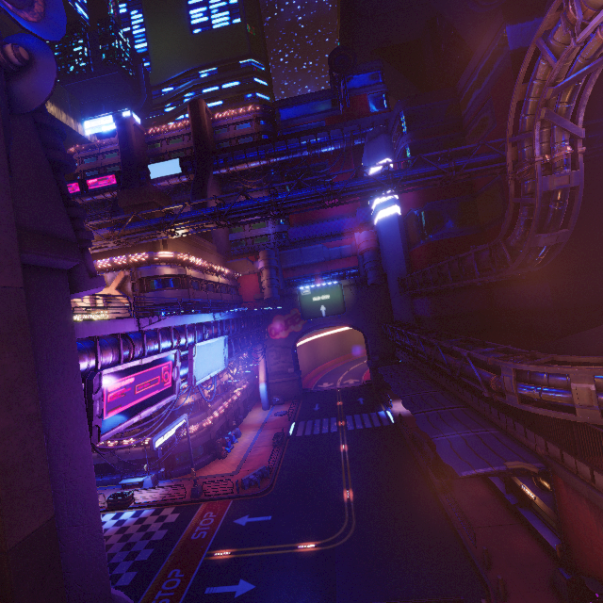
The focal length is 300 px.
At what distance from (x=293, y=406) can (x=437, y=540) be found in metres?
29.8

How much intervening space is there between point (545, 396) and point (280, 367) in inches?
1636

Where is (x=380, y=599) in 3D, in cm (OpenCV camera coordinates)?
(395, 1496, 1512)

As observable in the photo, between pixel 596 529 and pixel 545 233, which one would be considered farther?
pixel 545 233

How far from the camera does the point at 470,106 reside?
38.2m

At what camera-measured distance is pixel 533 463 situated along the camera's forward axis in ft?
47.9

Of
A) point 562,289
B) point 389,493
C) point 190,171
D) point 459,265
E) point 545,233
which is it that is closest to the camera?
point 545,233

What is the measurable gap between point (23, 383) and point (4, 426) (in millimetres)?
1050

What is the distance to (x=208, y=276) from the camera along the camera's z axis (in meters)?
40.7

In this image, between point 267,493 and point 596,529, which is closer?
point 596,529

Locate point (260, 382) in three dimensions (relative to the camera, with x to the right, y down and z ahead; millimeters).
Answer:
(-6572, 13068, 48344)

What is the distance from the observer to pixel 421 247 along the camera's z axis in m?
41.2

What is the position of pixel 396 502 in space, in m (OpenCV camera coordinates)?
(6.91, 14.68, 22.00)

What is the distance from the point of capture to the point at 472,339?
22453mm

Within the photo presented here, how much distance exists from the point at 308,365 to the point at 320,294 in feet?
71.5

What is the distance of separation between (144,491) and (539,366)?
33.7m

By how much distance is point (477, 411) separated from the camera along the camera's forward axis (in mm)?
21484

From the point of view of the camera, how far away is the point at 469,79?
123 feet

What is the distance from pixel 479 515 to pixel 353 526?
26.3 ft

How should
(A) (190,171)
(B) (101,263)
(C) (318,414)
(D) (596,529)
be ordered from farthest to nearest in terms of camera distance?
(A) (190,171)
(C) (318,414)
(B) (101,263)
(D) (596,529)

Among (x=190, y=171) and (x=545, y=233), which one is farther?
(x=190, y=171)

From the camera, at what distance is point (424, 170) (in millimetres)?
24703

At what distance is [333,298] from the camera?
165 ft
